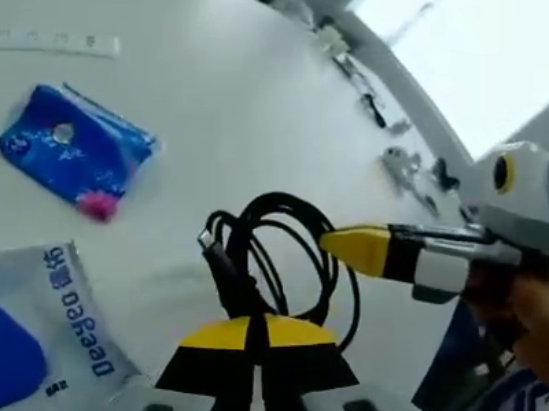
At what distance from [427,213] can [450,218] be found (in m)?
0.314

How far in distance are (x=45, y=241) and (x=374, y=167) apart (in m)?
0.622

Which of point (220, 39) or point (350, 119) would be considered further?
point (350, 119)

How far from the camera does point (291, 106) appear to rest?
522mm

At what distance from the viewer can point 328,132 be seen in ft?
1.865

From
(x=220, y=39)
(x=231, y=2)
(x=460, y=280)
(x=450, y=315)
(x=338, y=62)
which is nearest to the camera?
(x=460, y=280)

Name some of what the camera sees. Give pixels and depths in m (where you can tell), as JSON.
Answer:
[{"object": "power strip", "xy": [22, 43], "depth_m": 0.204}, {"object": "coiled black cable", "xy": [275, 252]}, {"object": "glossy blue pouch", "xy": [74, 147], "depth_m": 0.198}, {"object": "white tabletop", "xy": [231, 88], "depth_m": 0.421}]

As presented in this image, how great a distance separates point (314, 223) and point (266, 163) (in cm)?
18.8

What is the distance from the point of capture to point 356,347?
1.022ft

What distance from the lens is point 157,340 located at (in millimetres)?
183

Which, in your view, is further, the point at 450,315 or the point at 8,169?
the point at 450,315

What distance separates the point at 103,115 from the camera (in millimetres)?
242

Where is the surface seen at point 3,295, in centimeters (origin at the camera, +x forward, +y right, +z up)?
(11.6, -16.6, -6.0)

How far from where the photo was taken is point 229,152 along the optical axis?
0.341 metres

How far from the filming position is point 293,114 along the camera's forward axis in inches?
19.94

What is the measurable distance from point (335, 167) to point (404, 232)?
336 millimetres

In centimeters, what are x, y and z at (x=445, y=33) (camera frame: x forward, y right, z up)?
(165.8, 134.7, 127.4)

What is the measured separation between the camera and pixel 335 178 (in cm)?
47.9
